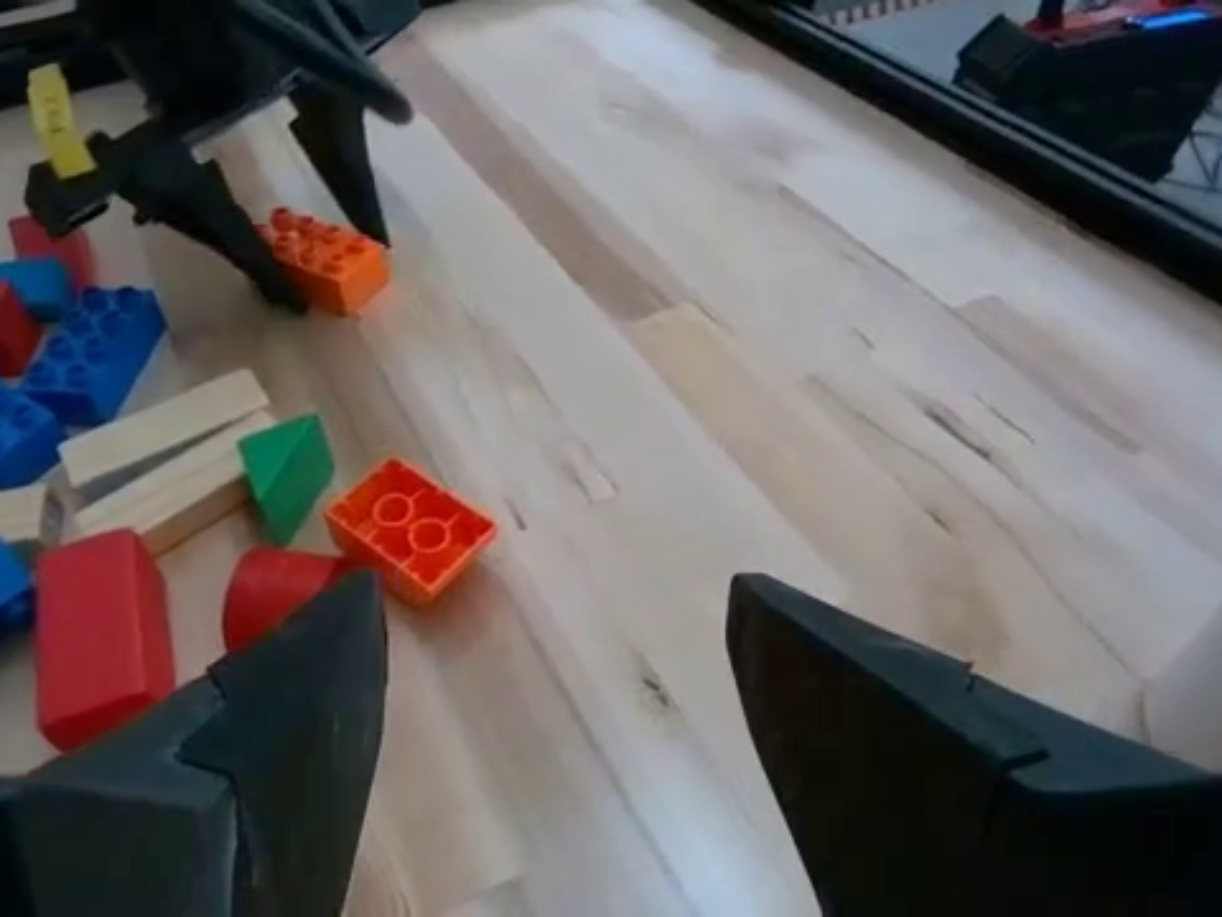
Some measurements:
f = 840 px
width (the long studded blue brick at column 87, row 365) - 0.036 meters.
